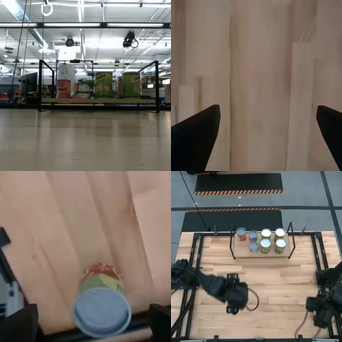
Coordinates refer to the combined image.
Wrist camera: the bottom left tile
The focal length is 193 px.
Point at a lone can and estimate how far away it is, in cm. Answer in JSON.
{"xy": [101, 307], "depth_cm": 23.0}
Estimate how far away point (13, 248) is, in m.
0.300
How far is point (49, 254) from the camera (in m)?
0.298
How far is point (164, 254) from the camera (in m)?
0.268
